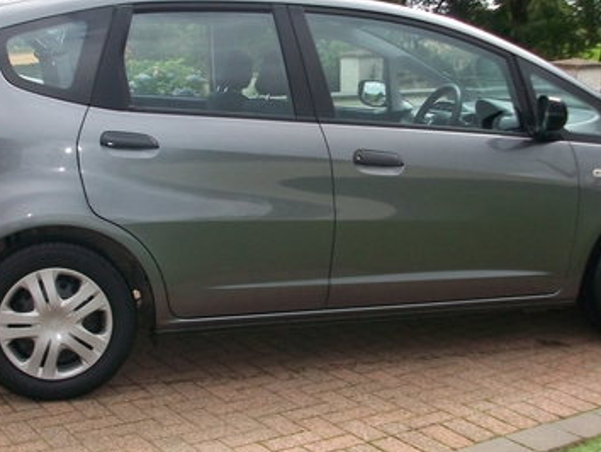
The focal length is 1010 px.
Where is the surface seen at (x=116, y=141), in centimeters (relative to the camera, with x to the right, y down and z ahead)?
(-81, -37, 440)

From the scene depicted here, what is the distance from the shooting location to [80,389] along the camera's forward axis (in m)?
4.48

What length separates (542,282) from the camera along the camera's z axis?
524cm

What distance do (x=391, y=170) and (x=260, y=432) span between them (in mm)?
1404

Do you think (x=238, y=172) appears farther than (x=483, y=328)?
No

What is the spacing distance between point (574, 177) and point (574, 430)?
1482 millimetres

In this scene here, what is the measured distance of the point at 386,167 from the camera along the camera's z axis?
481 cm

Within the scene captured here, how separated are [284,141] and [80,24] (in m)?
1.07

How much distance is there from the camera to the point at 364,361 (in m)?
5.21

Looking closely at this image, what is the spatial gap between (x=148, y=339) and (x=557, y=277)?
87.8 inches

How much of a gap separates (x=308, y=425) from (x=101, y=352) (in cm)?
97

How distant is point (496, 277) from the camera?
5.12 metres

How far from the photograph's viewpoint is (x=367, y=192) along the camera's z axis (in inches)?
188

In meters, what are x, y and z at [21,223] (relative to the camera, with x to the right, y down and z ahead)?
(-1.19, -0.01, 4.25)

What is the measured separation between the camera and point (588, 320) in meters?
5.53

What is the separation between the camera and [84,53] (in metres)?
4.47

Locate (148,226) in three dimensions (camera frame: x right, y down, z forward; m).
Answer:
(-0.67, 0.00, 4.43)

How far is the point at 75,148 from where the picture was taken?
4.34 metres

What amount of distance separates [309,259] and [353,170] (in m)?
0.46

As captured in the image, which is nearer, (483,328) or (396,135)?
(396,135)

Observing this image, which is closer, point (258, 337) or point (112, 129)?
point (112, 129)
